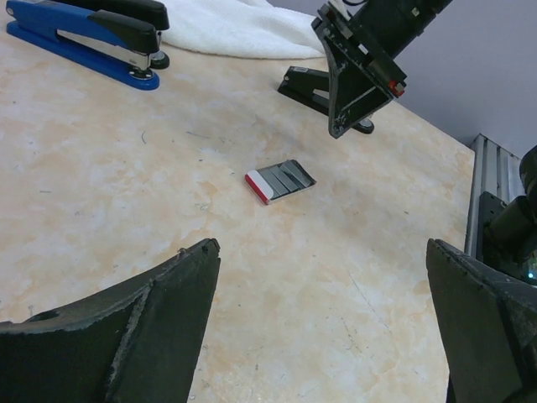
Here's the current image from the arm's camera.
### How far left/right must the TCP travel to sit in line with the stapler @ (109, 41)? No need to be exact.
Left by 0.22 m

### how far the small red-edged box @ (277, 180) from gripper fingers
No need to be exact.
0.24 m

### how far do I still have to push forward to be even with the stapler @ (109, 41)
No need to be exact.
0.29 m

